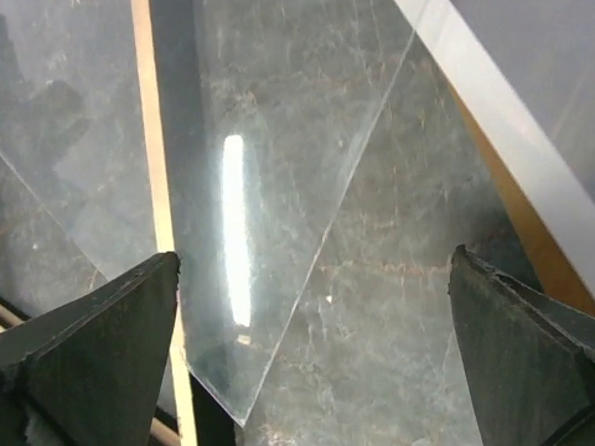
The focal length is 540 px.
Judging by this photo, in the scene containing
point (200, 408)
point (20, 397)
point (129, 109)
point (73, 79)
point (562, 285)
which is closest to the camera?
point (20, 397)

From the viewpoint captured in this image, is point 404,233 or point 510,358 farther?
point 404,233

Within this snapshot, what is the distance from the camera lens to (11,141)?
1.440 ft

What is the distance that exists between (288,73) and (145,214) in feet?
0.45

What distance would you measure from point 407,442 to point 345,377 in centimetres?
3.1

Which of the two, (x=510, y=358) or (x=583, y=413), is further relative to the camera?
(x=510, y=358)

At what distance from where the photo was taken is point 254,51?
200mm

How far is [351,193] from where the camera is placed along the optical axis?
17.7 cm

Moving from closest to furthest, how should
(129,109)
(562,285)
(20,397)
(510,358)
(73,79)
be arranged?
(20,397) → (510,358) → (562,285) → (129,109) → (73,79)

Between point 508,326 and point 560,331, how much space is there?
0.049 feet

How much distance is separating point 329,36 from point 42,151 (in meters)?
0.29

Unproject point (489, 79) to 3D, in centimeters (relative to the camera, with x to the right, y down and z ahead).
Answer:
(4.7, -3.5, 12.9)

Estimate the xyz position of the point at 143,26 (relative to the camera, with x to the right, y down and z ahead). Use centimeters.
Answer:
(-6.2, -8.0, 21.7)

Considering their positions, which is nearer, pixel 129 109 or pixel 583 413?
pixel 583 413

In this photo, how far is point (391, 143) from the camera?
0.16 m

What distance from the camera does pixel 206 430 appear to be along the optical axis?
0.25 meters

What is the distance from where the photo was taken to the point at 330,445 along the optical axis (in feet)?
0.69

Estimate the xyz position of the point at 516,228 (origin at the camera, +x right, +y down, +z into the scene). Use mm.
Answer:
(55, 1, 131)

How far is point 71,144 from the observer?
0.35 meters

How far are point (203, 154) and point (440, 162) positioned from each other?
0.12 metres

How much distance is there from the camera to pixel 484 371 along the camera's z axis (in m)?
0.12

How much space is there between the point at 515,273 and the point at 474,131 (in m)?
0.04

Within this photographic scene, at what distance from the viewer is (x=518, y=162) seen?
12.8 cm
